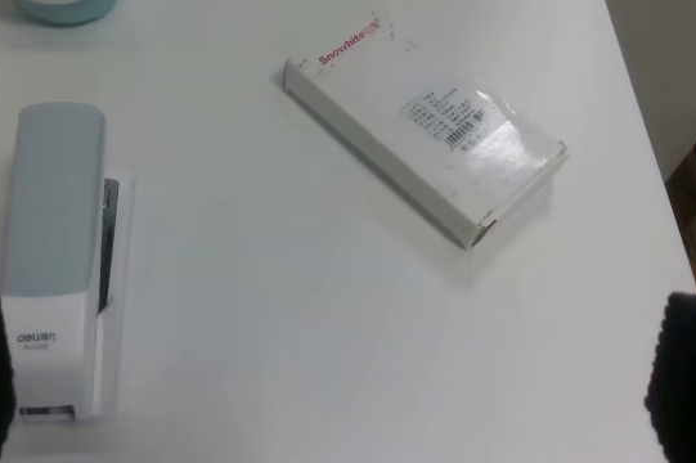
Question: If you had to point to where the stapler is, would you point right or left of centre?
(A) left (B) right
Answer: (A) left

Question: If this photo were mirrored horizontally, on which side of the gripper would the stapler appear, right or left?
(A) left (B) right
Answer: (B) right

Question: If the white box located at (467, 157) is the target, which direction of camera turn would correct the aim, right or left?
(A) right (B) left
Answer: (A) right

